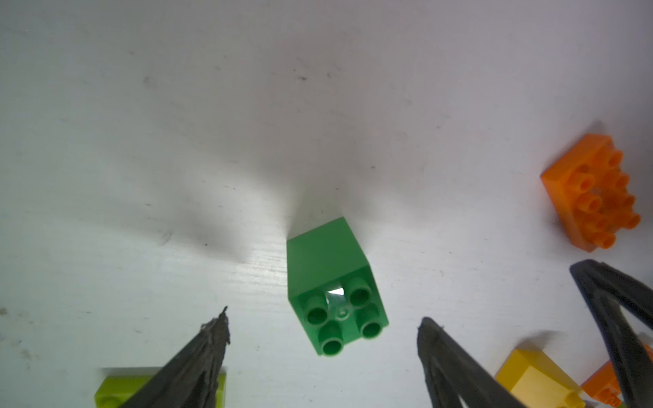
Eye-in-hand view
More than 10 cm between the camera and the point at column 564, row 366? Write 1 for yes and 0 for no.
1
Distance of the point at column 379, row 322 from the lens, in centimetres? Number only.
8.8
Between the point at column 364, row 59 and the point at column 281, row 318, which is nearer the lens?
point at column 364, row 59
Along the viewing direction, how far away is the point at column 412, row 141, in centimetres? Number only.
10.8
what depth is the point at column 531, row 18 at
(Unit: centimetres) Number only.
9.8
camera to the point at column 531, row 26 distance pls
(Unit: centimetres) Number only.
9.9
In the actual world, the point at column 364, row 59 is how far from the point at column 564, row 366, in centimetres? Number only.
29.3
